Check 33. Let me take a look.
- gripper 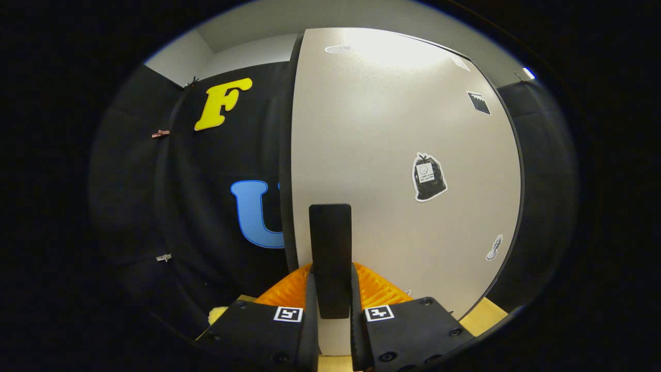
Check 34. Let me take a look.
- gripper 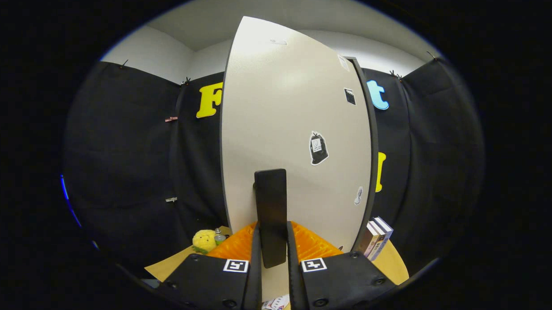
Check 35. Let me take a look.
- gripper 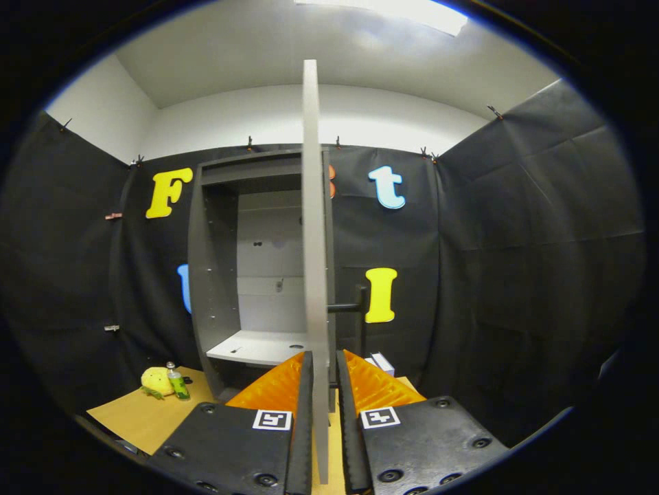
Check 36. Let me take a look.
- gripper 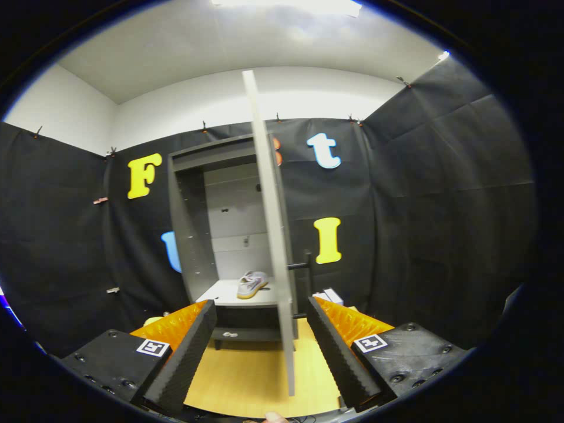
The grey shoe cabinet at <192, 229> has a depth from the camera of 27.3 in.
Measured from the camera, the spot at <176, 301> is 36.5 in away.
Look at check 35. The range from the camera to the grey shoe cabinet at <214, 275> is 24.1 in.
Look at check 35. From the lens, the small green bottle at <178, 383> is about 19.9 in away.
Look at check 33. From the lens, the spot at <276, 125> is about 23.0 in away.
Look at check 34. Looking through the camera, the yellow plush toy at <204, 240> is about 21.1 in away.
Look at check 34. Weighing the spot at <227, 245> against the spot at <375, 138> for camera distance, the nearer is the spot at <227, 245>.
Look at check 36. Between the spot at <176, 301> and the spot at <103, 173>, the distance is 45.2 in.
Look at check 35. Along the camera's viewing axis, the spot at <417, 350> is 40.2 in out.
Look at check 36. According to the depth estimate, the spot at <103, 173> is 34.9 in from the camera.
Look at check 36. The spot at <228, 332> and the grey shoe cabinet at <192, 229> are 19.9 in apart.
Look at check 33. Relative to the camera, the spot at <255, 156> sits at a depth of 22.8 in.
